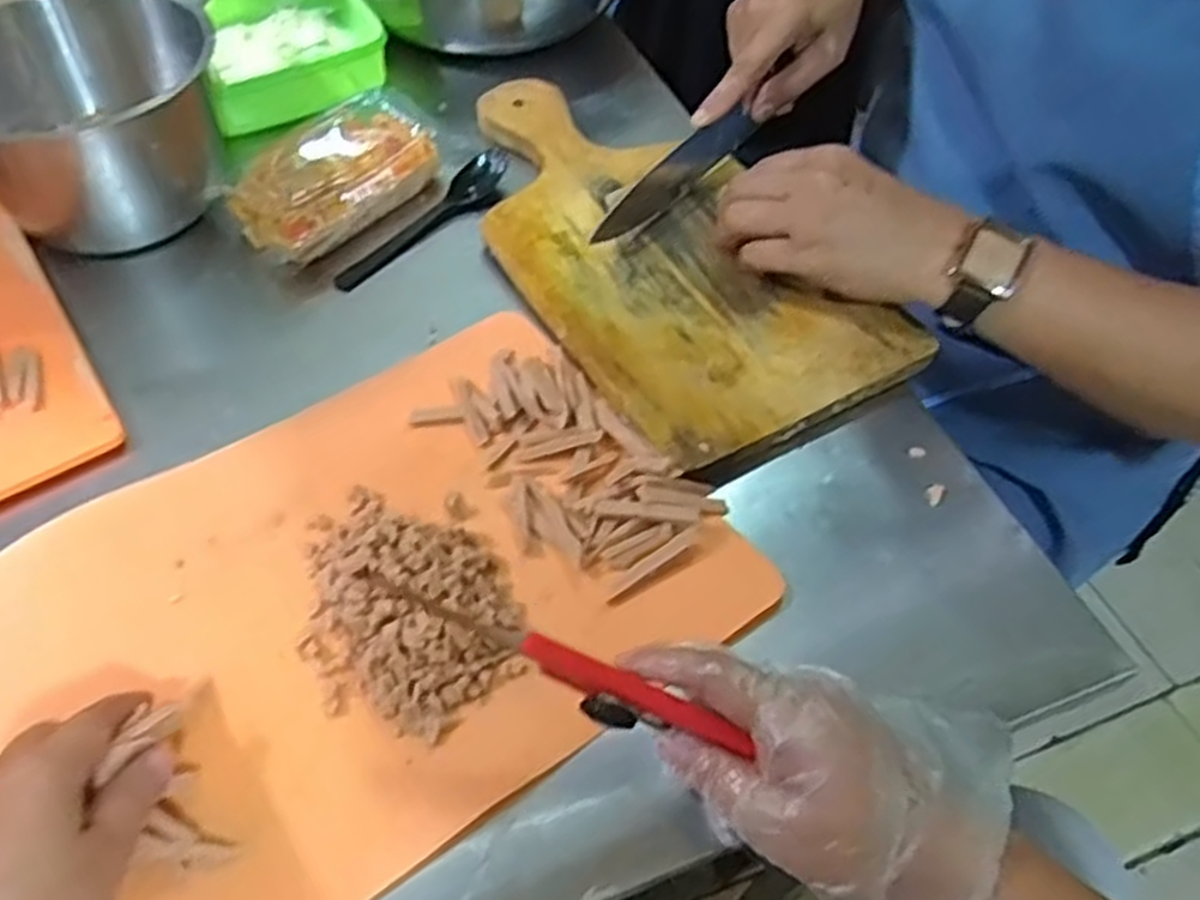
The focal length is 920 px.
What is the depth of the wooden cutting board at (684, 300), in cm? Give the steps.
Opposite edges: (478, 97), (835, 417)
Actual size: about 29.5 cm
Size in pixels = sqrt((835 - 478)^2 + (417 - 97)^2) = 479 px
Distance from the camera = focal length * actual size / size in pixels = 920 * 29.5 / 479 = 56.7 cm
